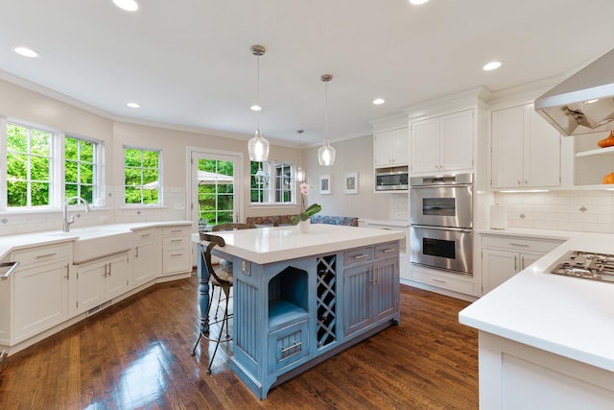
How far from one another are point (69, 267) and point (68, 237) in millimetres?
291

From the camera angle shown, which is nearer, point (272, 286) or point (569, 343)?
point (569, 343)

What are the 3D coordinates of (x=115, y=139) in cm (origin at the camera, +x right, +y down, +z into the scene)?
(-292, -99, 420)

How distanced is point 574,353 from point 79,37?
334 cm

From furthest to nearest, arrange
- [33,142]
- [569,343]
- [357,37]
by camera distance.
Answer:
1. [33,142]
2. [357,37]
3. [569,343]

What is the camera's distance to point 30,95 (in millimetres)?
3000

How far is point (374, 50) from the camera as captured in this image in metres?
2.38

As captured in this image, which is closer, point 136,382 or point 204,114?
point 136,382

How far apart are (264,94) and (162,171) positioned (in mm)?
2431

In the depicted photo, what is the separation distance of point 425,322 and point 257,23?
3.10 m

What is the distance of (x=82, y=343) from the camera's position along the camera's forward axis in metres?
2.43

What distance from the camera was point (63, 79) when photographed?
2914 mm

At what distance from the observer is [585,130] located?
165 cm

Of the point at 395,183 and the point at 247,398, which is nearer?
the point at 247,398

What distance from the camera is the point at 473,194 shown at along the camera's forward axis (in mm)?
3309

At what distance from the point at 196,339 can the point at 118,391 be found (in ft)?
2.35

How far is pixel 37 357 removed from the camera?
2.22m

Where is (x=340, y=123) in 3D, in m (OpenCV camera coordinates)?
(0.56, -1.38, 4.66)

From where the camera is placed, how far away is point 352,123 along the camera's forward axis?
4688 millimetres

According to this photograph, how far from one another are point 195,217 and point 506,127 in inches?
191

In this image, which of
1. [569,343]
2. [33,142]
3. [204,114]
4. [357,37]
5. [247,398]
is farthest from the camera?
[204,114]

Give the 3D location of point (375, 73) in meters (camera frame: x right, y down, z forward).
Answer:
(0.70, -1.34, 2.82)

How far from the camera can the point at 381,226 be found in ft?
14.5
